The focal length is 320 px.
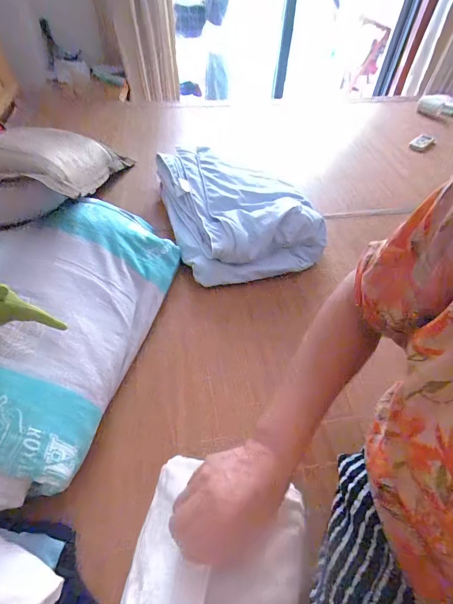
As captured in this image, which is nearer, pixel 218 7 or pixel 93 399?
pixel 93 399

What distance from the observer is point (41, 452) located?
15.94 inches

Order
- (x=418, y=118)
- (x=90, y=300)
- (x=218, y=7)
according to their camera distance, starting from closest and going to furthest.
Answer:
(x=90, y=300) → (x=418, y=118) → (x=218, y=7)

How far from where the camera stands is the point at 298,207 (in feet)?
2.422

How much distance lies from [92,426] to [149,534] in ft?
0.548

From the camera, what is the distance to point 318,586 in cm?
35.7

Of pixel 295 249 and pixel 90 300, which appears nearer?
pixel 90 300

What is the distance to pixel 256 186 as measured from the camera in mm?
809

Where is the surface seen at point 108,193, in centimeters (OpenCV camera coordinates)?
(-37.8, -34.7, 103.1)

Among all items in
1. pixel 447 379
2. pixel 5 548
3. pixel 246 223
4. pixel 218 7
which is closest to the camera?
pixel 447 379

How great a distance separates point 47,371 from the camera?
18.26 inches

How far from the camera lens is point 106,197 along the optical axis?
3.367 ft

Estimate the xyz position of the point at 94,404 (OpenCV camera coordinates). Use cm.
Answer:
(-19.7, 15.3, 48.2)

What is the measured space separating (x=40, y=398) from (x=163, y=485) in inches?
8.00

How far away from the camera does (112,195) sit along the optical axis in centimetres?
106.0

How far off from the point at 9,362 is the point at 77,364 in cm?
8.6

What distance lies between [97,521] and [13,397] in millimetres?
207

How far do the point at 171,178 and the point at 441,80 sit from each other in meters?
1.947

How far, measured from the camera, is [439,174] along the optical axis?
109.2cm

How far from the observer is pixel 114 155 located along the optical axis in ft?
3.300

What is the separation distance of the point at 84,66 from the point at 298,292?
4.282 feet

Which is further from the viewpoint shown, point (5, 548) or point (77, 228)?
point (77, 228)

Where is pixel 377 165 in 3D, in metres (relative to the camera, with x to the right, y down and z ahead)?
(0.596, -0.535, 1.271)
